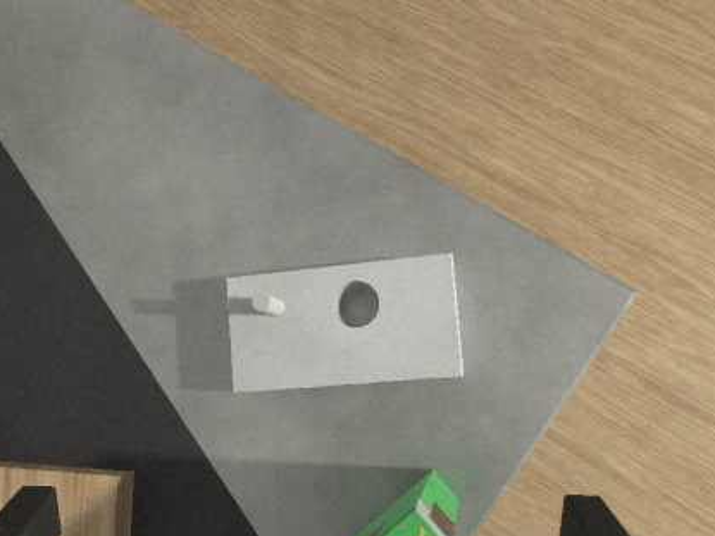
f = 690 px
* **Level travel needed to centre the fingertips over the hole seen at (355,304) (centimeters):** 5.9
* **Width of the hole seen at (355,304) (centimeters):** 1.9
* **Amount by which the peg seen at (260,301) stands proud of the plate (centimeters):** 2.2
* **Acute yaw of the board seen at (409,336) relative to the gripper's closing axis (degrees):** 5
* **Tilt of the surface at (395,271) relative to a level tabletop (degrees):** 0
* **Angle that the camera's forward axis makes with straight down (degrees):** 13
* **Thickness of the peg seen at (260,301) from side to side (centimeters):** 0.7
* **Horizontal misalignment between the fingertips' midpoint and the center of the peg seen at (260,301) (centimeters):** 7.3
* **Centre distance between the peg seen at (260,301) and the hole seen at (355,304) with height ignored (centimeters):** 3.3
